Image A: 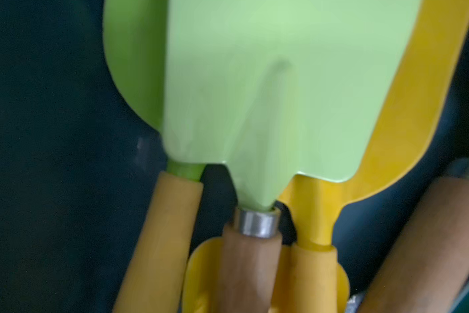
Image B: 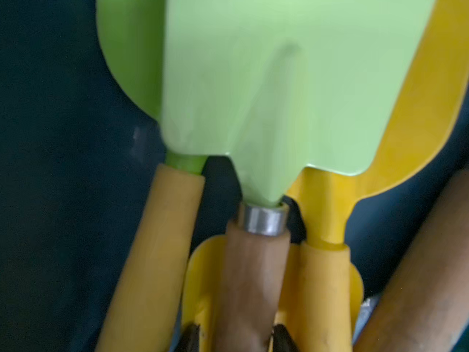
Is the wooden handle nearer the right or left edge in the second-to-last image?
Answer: right
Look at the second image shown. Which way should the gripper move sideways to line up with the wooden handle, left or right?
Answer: right
